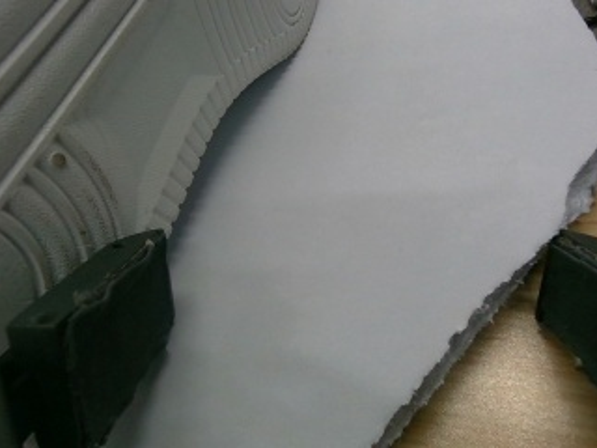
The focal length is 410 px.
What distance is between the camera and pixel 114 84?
0.089 meters

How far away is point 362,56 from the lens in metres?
0.151

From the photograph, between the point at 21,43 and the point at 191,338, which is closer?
the point at 21,43

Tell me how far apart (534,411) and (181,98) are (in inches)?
4.44

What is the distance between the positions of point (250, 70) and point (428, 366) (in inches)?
4.24

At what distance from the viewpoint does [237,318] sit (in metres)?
0.099

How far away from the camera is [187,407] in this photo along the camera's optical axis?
0.295 feet

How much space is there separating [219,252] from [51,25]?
0.205ft

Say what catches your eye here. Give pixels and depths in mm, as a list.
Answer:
- wooden tabletop (521, 383): 87 mm

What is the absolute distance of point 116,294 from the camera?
6.8 centimetres

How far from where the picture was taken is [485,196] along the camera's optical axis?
0.328 feet

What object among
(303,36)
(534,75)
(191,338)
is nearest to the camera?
(191,338)

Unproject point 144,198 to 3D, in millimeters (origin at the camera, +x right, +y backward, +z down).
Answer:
(-37, -99, -6)

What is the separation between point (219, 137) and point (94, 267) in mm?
81

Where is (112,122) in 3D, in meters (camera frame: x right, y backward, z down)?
(-0.040, -0.089, -0.022)

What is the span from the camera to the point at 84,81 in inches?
3.19

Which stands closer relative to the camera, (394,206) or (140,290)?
(140,290)

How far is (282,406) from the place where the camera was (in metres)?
0.085
